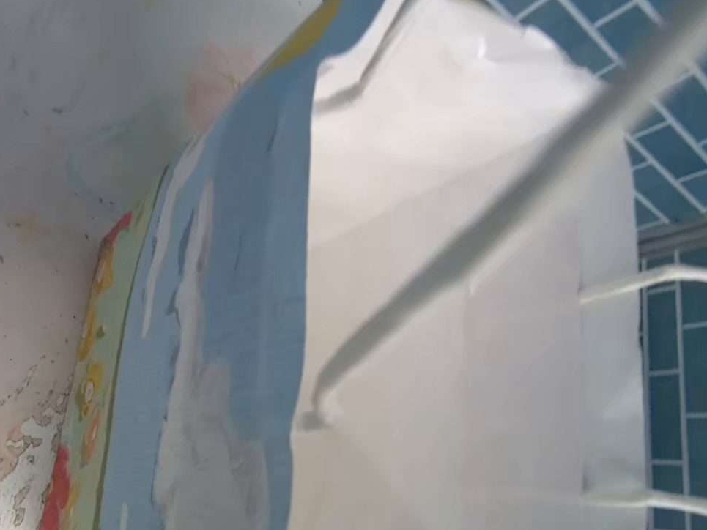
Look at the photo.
(1) Which of the point at (22, 514) and the point at (489, 61) is the camera farther from? Return JSON.
Solution: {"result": "point at (22, 514)"}
(2) For this image, is the point at (617, 346) less than 5.7 inches away from the camera? Return JSON.
Solution: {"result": false}
(3) Measure the point at (489, 61) to the point at (28, 382), straight line. Answer in inches. Return JSON.
Solution: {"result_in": 11.4}
(4) farther from camera: the point at (89, 219) or the point at (184, 127)? Return JSON.
Solution: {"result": "point at (184, 127)"}
